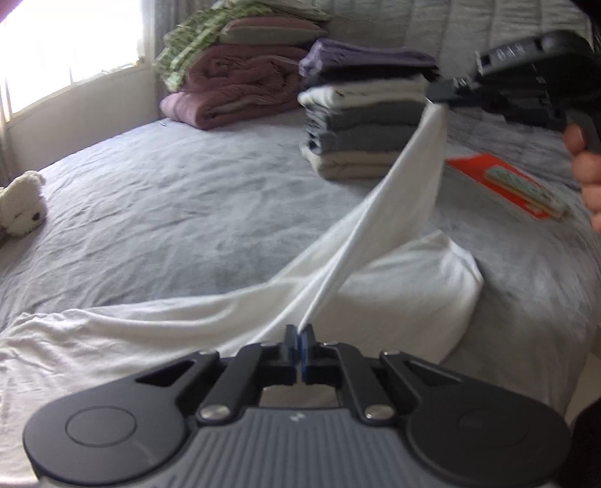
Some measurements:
[INFO] foreground pick, point (225, 222) vs point (444, 62): point (225, 222)
[INFO] camera-to-point (447, 238) distance: 27 cm
[INFO] farther object (point (251, 29) | point (140, 465)): point (251, 29)
[INFO] camera-to-point (204, 54) distance: 71 cm
[INFO] camera depth of point (224, 90): 78 cm
